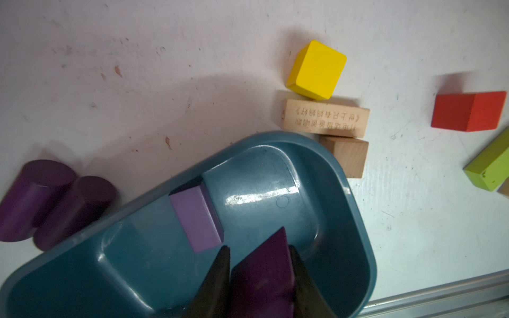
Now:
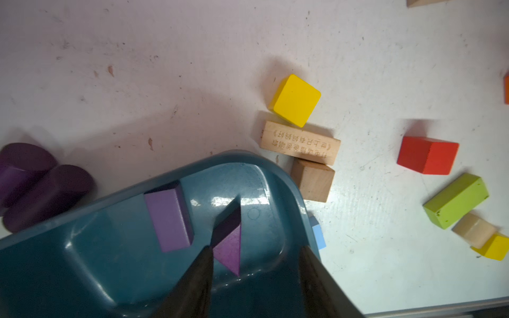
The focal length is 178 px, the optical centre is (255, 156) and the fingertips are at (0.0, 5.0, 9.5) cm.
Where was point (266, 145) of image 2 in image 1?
[290, 126]
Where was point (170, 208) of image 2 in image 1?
[197, 206]
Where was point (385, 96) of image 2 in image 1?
[413, 52]
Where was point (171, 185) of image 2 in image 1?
[196, 182]
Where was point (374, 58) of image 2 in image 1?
[397, 11]
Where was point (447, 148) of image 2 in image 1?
[493, 98]
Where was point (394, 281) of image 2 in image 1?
[437, 254]
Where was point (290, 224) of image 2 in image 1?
[323, 207]
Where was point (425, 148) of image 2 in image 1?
[466, 102]
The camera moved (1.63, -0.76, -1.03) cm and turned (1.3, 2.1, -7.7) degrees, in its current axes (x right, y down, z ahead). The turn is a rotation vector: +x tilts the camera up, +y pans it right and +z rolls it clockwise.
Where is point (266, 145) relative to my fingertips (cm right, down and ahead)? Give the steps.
Same point in image 1: (290, 126)
Lens distortion: small
Without the rotation = (290, 126) rotated by (-1.3, -2.1, 7.7) degrees = (287, 135)
Disparity in x = 287 - 266 = 21 px
Pixels from centre = 287 - 255 = 32 px
Depth = (focal length * move right - pixels from centre * move ahead) / disparity = (178 * 1.63 - 32 * (-1.03)) / 21 = (290.14 - (-32.96)) / 21 = 323.1 / 21 = 15.4 cm
Right of the camera: about 1.0 cm
Down from the camera: about -0.8 cm
Offset = (right, down, depth) - fingertips = (1.0, -0.8, 15.4) - (0.0, 5.0, 9.5) = (1.0, -5.8, 5.9) cm
If I closed now, would that point be between the fingertips? no
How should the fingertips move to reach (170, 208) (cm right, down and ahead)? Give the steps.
Same point in image 1: (197, 206)
Lens distortion: small
Without the rotation = (197, 206) rotated by (-1.3, -2.1, 7.7) degrees = (183, 202)
Disparity in x = 183 - 170 = 13 px
Pixels from centre = 183 - 255 = -72 px
Depth = (focal length * move right - pixels from centre * move ahead) / disparity = (178 * 1.63 - (-72) * (-1.03)) / 13 = (290.14 - 74.16) / 13 = 215.98 / 13 = 16.6 cm
Right of the camera: about -7.9 cm
Down from the camera: about 4.6 cm
Offset = (right, down, depth) - fingertips = (-7.9, 4.6, 16.6) - (0.0, 5.0, 9.5) = (-7.9, -0.4, 7.1) cm
If I closed now, would that point be between the fingertips? no
